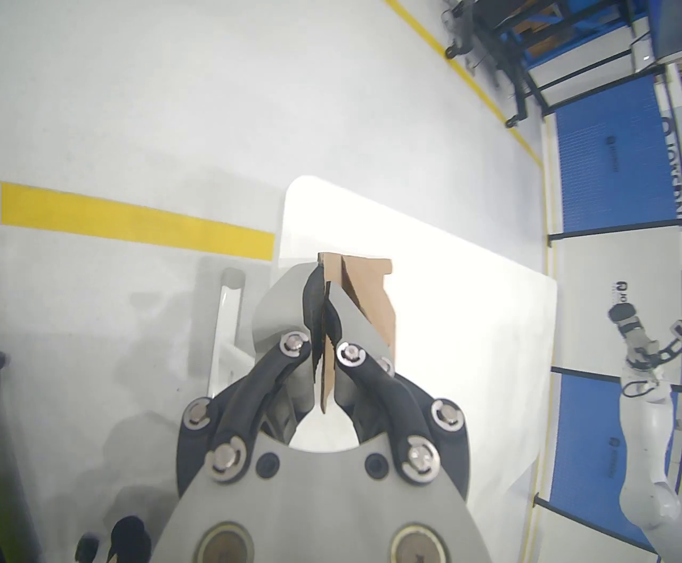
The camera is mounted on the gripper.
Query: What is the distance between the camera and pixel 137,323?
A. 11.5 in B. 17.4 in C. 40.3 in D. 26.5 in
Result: D.
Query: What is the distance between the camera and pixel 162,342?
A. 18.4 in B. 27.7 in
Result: B.
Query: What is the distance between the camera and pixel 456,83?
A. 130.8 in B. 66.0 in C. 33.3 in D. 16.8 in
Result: B.
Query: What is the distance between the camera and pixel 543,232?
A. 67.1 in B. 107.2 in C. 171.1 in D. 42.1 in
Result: B.
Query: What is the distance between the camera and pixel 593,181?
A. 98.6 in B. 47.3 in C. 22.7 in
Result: A.
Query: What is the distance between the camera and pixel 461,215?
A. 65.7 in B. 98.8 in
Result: A.
